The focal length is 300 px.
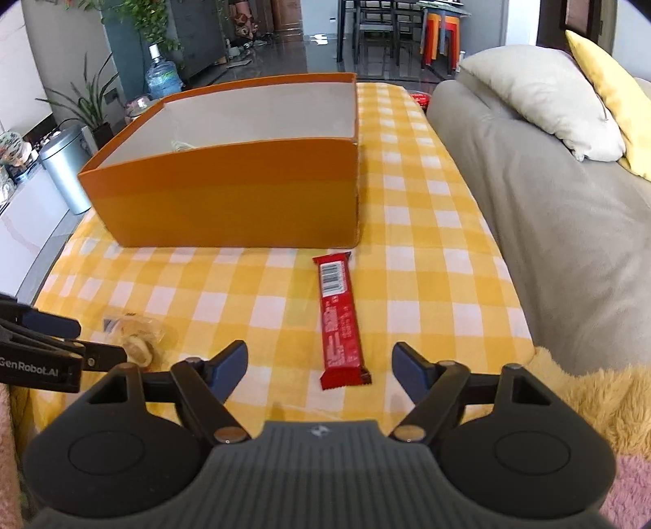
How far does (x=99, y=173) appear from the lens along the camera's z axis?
0.752ft

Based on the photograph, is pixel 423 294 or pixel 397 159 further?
pixel 397 159

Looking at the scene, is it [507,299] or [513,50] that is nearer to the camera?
[507,299]

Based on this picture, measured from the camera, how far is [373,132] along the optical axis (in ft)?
1.442

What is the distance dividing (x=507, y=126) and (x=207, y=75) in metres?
3.146

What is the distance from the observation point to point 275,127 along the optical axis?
0.400 metres

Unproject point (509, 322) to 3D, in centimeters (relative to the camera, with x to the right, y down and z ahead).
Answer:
(16.1, 4.1, 22.5)

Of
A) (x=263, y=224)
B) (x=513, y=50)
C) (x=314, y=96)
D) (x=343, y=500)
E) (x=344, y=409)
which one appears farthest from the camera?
(x=513, y=50)

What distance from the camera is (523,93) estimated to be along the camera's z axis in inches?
17.78

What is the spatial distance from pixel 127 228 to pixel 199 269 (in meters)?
0.109

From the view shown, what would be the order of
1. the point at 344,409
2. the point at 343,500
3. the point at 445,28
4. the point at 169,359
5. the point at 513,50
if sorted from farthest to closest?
the point at 445,28 > the point at 513,50 > the point at 169,359 > the point at 344,409 > the point at 343,500

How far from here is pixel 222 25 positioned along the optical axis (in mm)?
2675

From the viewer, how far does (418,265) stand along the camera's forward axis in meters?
0.267

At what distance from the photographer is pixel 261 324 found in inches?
9.59

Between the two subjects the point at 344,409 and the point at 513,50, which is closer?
the point at 344,409

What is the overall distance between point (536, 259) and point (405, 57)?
10.097 ft

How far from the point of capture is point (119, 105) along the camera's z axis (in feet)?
5.567

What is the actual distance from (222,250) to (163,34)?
2781 millimetres

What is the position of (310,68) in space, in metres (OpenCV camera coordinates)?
(-0.103, -1.842, 2.275)

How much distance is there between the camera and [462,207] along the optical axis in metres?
0.317

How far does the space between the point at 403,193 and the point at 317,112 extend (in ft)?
0.555

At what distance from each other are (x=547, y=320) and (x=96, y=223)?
64.9 cm

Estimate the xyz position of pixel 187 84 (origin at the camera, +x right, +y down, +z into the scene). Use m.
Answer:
(-1.246, -1.756, 2.218)
